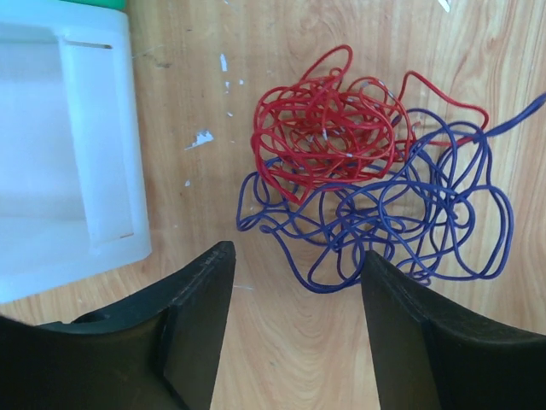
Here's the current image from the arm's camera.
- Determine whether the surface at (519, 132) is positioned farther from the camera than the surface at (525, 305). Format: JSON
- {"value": false}
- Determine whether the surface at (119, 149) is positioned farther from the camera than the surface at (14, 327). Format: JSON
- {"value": true}
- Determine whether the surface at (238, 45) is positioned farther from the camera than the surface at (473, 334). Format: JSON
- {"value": true}
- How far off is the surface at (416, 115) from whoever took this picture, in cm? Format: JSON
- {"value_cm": 19.2}
